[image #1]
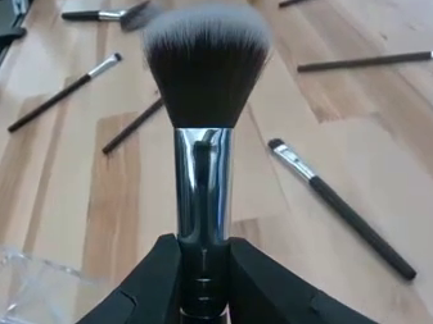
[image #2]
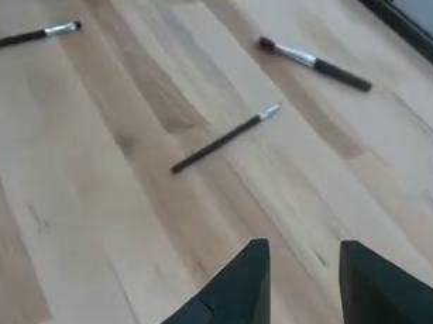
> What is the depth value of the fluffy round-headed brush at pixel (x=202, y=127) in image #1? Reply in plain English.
It's 9.3 centimetres away.
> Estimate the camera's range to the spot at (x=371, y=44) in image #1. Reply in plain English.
Looks like 40.6 centimetres.
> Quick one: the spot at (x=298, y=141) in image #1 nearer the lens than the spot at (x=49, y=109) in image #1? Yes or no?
yes
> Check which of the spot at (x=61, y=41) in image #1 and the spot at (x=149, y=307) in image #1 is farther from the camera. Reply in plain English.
It's the spot at (x=61, y=41) in image #1.
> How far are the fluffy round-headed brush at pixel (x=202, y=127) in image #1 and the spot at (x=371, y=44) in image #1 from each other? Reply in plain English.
Around 35.7 centimetres, point to point.
